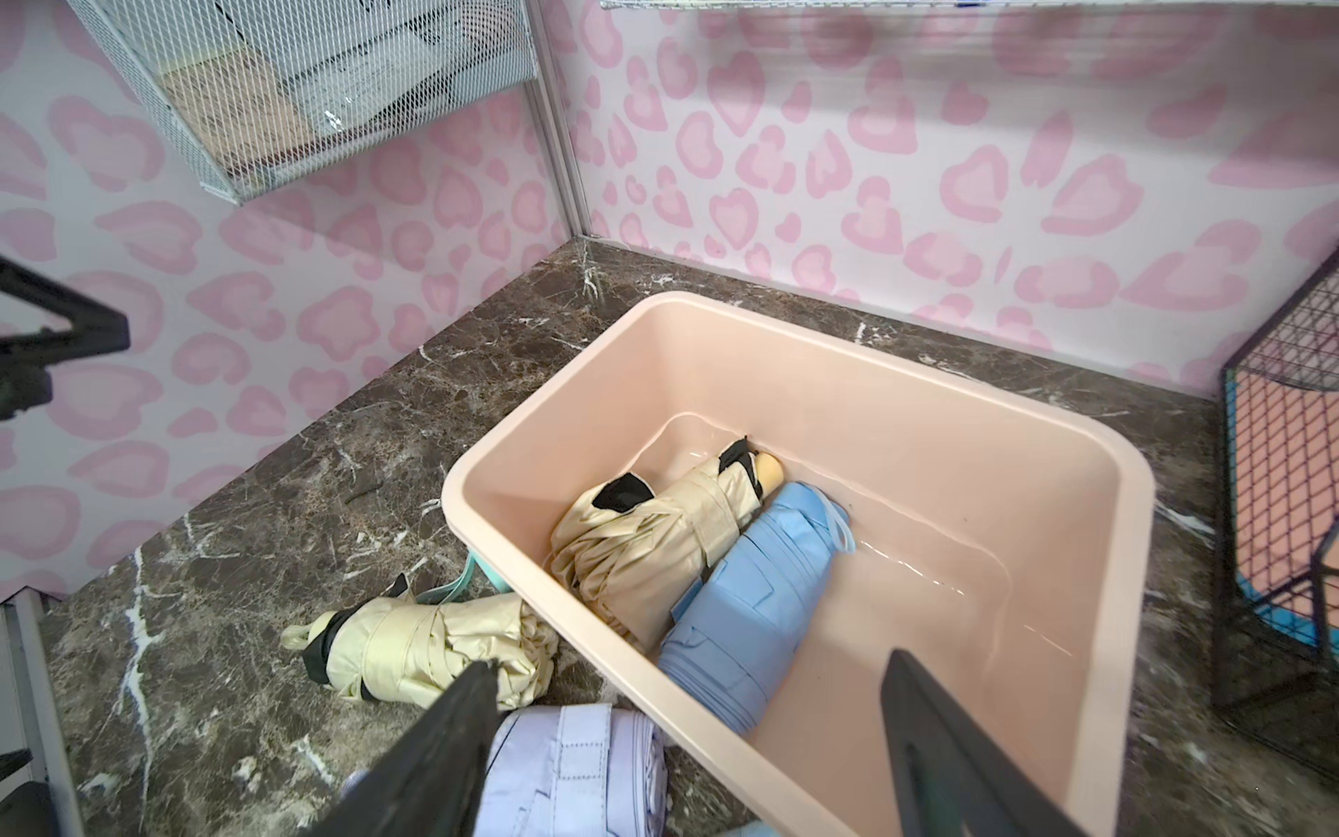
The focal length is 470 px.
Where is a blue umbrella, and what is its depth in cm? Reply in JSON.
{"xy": [754, 601], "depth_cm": 28.8}
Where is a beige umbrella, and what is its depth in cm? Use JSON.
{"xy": [653, 536], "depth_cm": 29.6}
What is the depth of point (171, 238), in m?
0.440
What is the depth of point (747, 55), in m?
0.496
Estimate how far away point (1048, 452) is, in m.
0.237
